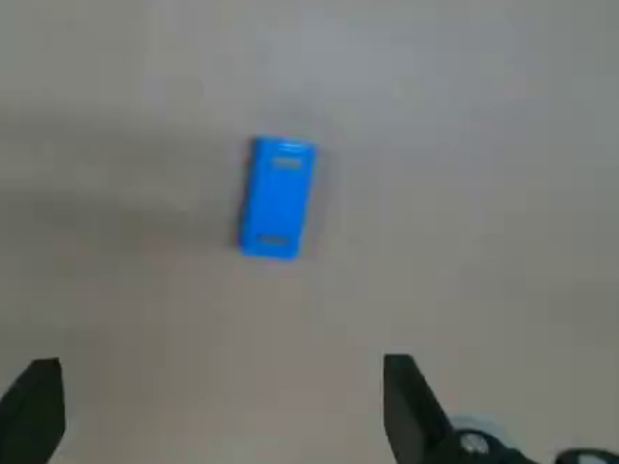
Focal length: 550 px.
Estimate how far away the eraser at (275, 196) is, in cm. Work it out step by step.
Real size ≈ 11.2 cm
Opposite edges: (266, 258), (285, 138)
Apparent size = sqrt((285 - 266)^2 + (258 - 138)^2) = 121 px
Distance from the camera = focal length * real size / apparent size = 550 * 11.2 / 121 = 50.9 cm
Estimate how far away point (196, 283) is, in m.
0.53
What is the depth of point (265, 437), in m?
0.56
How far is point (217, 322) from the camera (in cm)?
53.8
